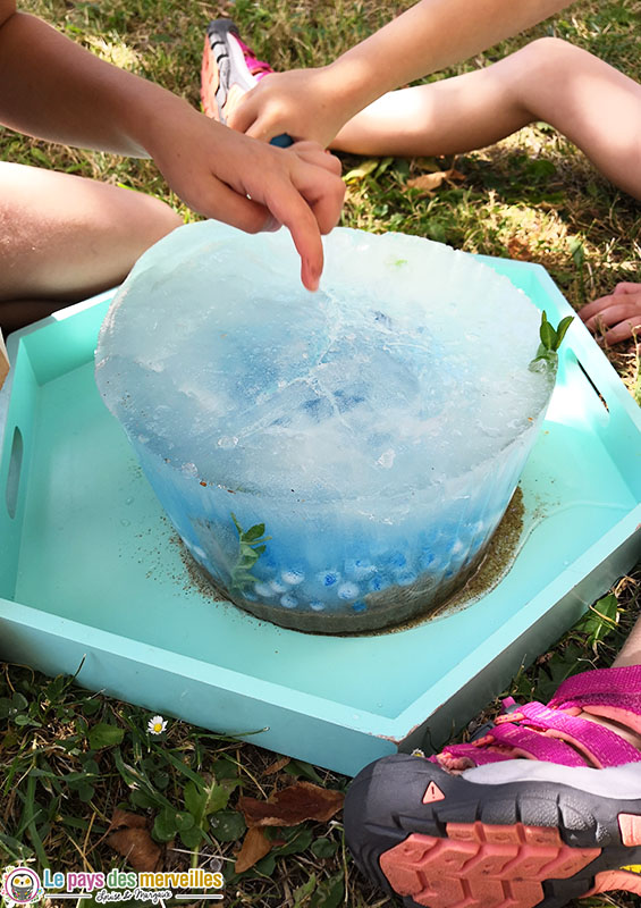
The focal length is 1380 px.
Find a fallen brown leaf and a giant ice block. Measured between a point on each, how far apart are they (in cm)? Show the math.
Fallen brown leaf: at (293, 806), depth ≈ 70.8 cm
Giant ice block: at (325, 415), depth ≈ 72.3 cm
Gap in the image plane ≈ 20.1 cm
Depth gap = 72.3 − 70.8 = 1.5 cm
Distance = √(gap in the image plane² + depth gap²) = √(20.1² + 1.5²) = 20.2 cm
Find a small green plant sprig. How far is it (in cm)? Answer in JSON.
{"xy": [247, 554], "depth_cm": 73.0}
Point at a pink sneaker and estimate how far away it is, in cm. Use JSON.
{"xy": [229, 73], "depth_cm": 116.1}
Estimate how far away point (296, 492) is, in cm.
69.2
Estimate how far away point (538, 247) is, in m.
1.079
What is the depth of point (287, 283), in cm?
79.9
